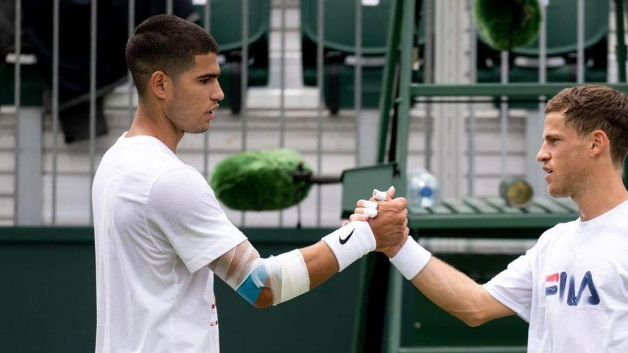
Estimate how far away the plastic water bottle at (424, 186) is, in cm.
1039.8
